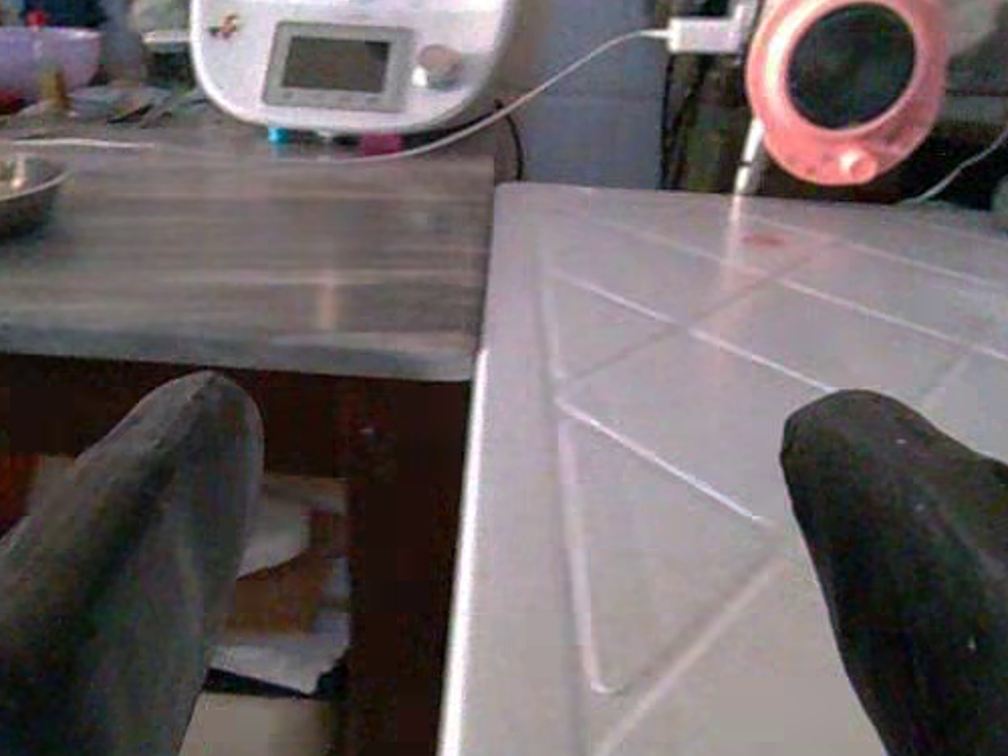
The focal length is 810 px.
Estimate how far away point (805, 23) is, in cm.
57.9
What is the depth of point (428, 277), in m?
0.442
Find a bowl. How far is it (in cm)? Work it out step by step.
Location: (7, 59)
Edge pixels: (28, 27), (28, 99)
Apparent size = 99 - 27 = 72 px
Physical size: about 7.2 cm
Distance from the camera = focal length * physical size / apparent size = 810 * 7.2 / 72 = 81.0 cm
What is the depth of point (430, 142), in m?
0.719
